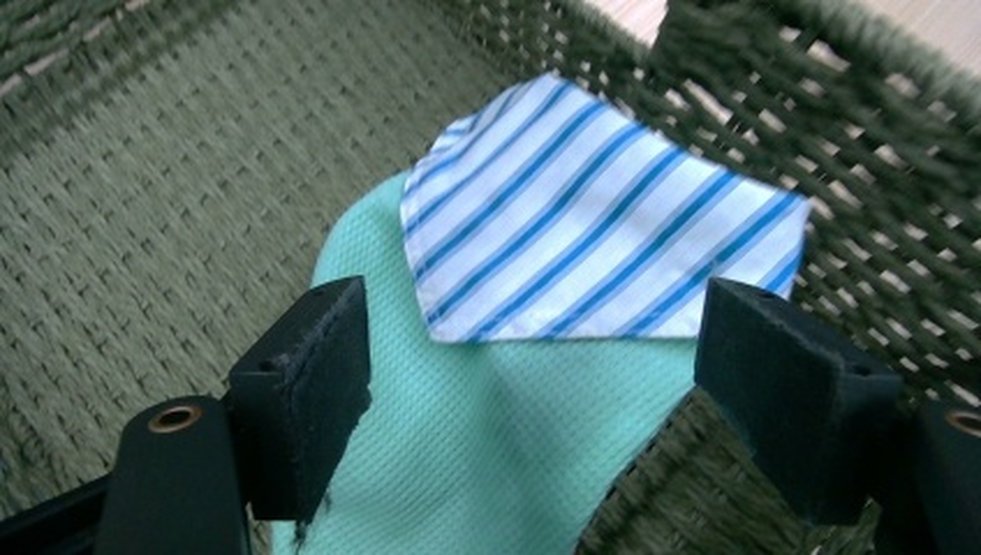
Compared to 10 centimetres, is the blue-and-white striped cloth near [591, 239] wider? No.
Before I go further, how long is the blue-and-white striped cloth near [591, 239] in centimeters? 11.7
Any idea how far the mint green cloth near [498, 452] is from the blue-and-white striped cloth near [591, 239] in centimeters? 6.8
